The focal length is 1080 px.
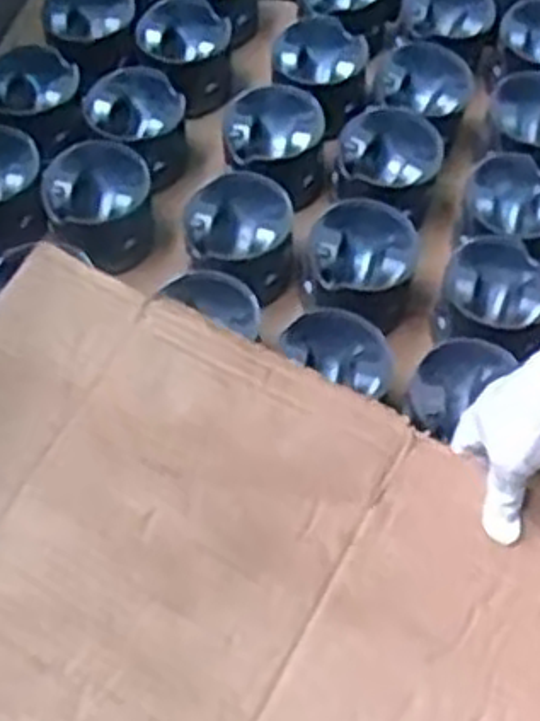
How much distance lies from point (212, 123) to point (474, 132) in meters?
0.24

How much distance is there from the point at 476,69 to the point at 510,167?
15.8cm

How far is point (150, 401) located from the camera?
2.376ft

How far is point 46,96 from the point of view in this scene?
3.016 ft

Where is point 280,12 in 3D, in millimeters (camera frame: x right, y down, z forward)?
(11, -351, 1061)

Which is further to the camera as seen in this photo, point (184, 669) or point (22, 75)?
point (22, 75)

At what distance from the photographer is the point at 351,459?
699mm

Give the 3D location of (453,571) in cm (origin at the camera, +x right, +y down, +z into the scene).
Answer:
(11.1, 12.6, 67.4)

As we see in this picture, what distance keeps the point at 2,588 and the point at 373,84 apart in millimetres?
549

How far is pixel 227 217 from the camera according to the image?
86.7 centimetres

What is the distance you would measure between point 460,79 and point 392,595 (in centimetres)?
49.3

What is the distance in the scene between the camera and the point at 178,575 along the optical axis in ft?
2.20

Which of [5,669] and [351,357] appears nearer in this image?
[5,669]

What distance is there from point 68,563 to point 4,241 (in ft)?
1.05

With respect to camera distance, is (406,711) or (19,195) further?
(19,195)

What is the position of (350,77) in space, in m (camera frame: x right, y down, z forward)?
(0.073, -0.256, 0.959)

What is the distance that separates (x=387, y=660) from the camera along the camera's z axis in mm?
654

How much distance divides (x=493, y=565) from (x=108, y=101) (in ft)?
1.68

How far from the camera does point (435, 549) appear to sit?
679mm

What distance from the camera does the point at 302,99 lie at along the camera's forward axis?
936 mm

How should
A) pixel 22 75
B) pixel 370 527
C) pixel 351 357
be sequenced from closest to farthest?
pixel 370 527 < pixel 351 357 < pixel 22 75

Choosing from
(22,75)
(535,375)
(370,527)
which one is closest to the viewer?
(535,375)

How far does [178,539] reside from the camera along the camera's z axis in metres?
0.68
